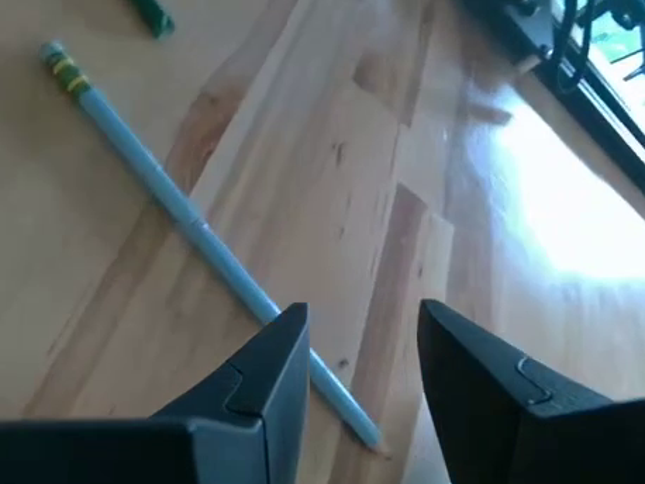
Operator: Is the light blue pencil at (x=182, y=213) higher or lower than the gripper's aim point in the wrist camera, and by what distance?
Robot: 0.011 meters up
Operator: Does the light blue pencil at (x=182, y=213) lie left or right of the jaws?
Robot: Left
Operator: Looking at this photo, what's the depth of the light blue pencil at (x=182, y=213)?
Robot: Roughly 0.155 meters
